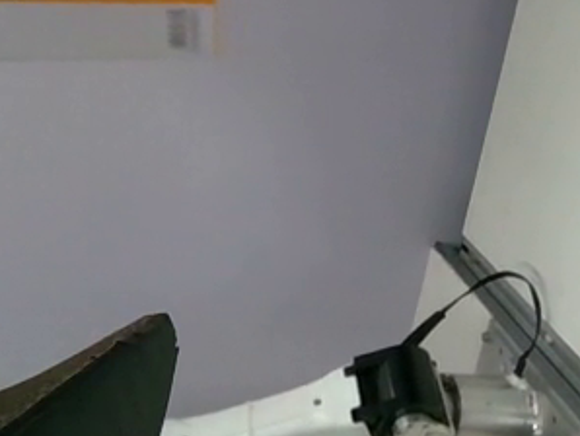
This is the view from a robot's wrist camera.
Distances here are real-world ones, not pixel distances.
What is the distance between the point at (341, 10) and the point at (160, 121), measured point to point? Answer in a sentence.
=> The estimated distance from the point at (160, 121) to the point at (341, 10) is 22.4 centimetres.
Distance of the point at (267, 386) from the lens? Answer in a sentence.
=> The camera is separated from the point at (267, 386) by 97.6 centimetres.
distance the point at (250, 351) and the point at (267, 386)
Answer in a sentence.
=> The vector from the point at (250, 351) to the point at (267, 386) has a length of 5.6 centimetres.
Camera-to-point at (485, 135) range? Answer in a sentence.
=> The camera's distance to the point at (485, 135) comes out to 88.4 centimetres.
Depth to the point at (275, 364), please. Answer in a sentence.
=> Seen from the camera, the point at (275, 364) lies at a depth of 96.8 centimetres.
